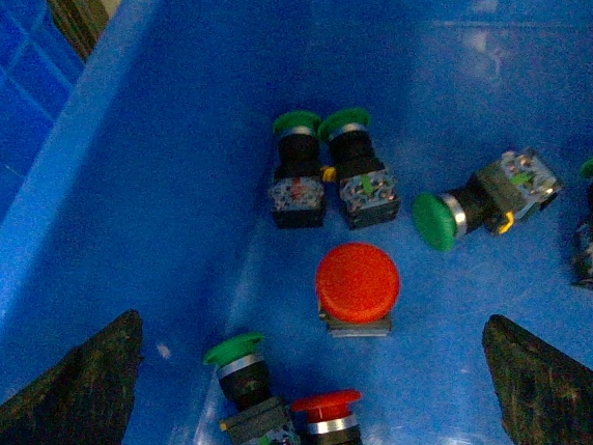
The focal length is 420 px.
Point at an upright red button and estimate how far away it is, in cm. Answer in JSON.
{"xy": [356, 283], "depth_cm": 19.8}
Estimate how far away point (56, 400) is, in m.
0.07
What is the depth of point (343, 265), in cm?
20.4
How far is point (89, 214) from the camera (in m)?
0.14
